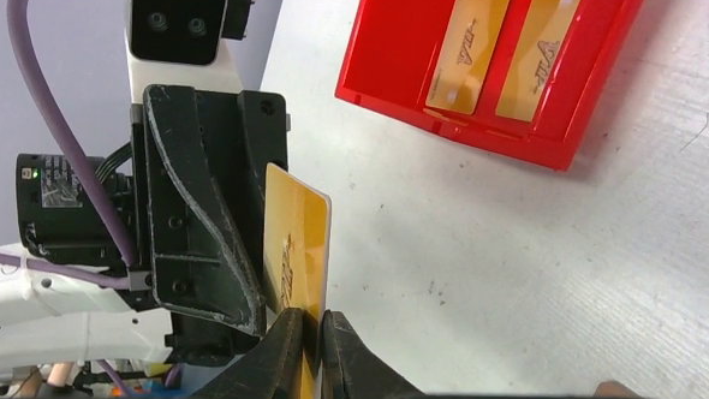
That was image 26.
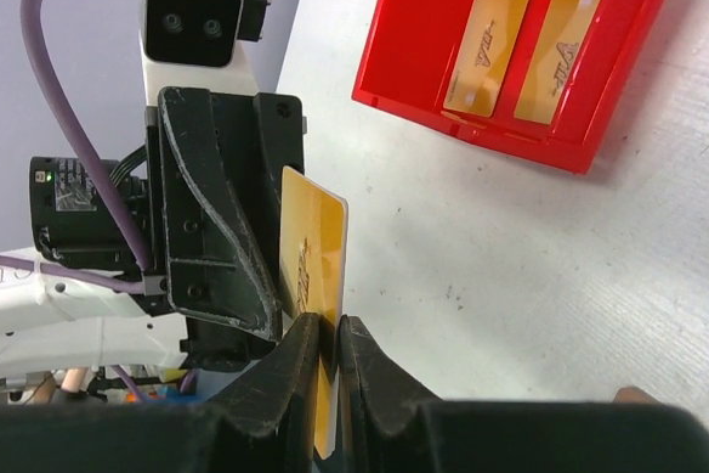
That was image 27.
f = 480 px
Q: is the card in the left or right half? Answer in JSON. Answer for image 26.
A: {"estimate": "right"}
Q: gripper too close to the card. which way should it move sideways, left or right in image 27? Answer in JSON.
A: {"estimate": "left"}
